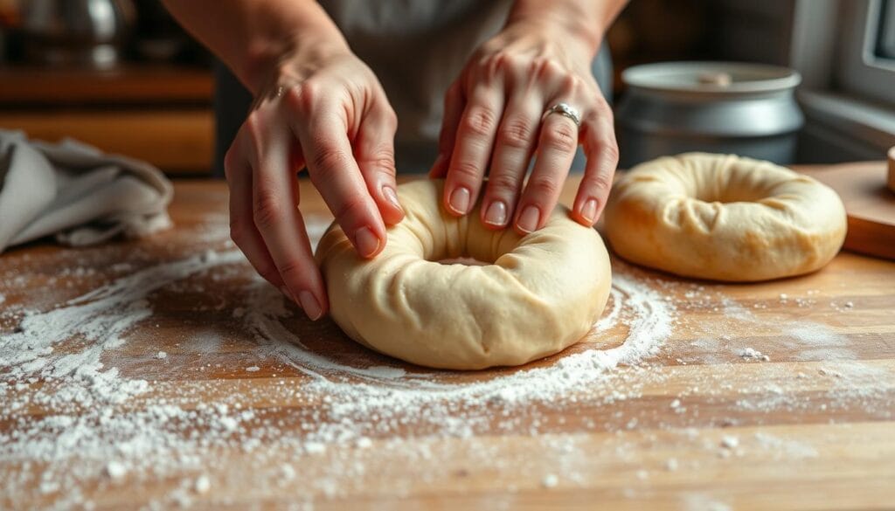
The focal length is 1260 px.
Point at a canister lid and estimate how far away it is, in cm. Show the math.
Pixel: (711, 78)
Opposite edges: (621, 76), (800, 78)
Span in the image = sqrt((800 - 621)^2 + (78 - 76)^2) = 179 px
Physical span ≈ 19.1 cm
Distance from the camera = focal length * physical span / span in the image = 1260 * 19.1 / 179 = 134.4 cm
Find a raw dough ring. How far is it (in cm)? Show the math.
Pixel: (467, 295)
Opposite edges: (327, 285), (608, 290)
Span in the image = sqrt((608 - 327)^2 + (290 - 285)^2) = 281 px
Physical span ≈ 18.9 cm
Distance from the camera = focal length * physical span / span in the image = 1260 * 18.9 / 281 = 84.7 cm
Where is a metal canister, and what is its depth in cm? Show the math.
Pixel: (709, 110)
Opposite edges: (616, 112), (800, 110)
Span in the image = sqrt((800 - 616)^2 + (112 - 110)^2) = 184 px
Physical span ≈ 18.5 cm
Distance from the camera = focal length * physical span / span in the image = 1260 * 18.5 / 184 = 126.7 cm
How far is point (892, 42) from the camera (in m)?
1.404
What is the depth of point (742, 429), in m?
0.760
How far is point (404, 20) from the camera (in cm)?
120.6
